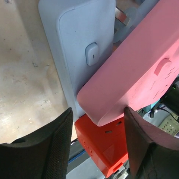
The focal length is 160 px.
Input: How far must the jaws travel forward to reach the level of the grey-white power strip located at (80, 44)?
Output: 8 millimeters
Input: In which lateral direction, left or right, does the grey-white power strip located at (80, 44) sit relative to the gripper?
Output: left
